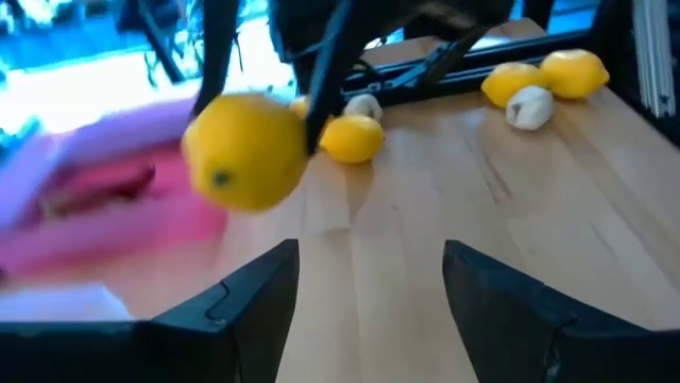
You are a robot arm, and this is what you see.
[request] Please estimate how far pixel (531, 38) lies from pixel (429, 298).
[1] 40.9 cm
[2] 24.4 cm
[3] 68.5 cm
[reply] 1
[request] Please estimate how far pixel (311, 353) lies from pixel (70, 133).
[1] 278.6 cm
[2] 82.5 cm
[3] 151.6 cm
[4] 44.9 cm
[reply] 4
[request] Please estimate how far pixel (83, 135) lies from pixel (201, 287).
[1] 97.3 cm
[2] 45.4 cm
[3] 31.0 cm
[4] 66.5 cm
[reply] 3
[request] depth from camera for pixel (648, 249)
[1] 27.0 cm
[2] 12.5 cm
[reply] 1
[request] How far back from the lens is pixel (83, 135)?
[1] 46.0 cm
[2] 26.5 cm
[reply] 1
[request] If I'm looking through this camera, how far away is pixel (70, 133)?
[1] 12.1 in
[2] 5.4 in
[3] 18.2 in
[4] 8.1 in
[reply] 3
